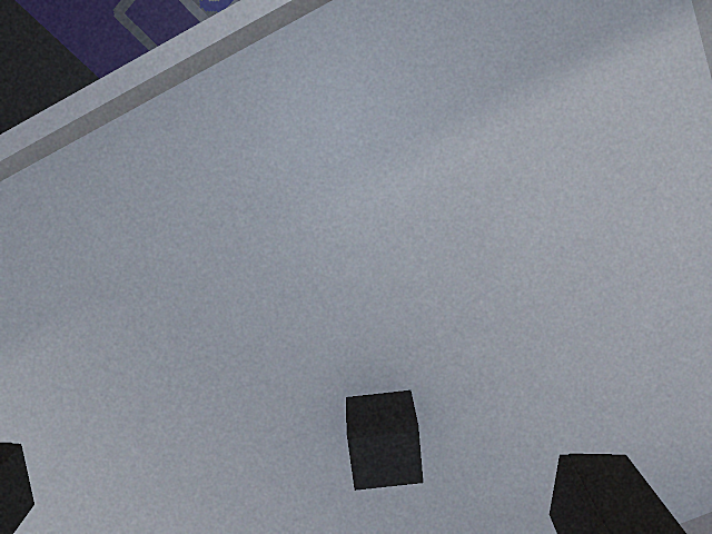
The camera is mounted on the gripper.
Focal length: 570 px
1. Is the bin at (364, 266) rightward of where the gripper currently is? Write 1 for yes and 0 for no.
1
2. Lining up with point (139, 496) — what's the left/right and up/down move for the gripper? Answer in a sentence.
Slide 0.072 meters to the left and 0.091 meters down.
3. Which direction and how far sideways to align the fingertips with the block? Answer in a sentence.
My estimate is 0.019 meters to the right.
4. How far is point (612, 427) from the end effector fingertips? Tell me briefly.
About 0.160 meters straight-line.
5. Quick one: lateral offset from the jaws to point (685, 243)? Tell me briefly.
0.119 meters to the right.
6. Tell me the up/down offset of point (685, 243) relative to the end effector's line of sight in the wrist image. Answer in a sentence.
Jog 0.010 meters up.
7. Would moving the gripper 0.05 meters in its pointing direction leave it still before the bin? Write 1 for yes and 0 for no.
1
